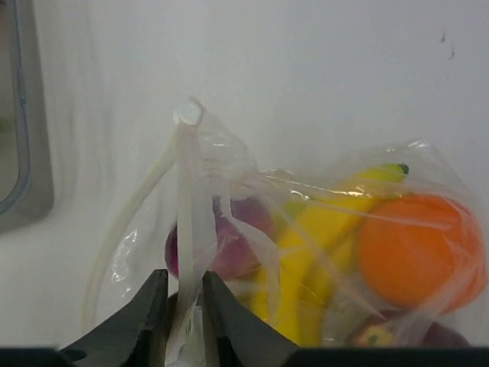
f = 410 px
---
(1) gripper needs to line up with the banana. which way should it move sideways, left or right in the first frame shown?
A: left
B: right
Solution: B
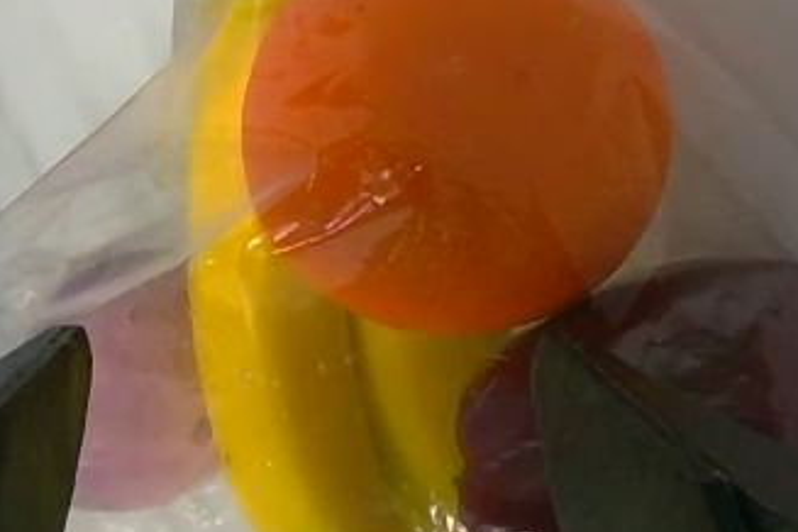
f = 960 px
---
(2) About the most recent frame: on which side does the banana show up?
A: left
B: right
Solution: A
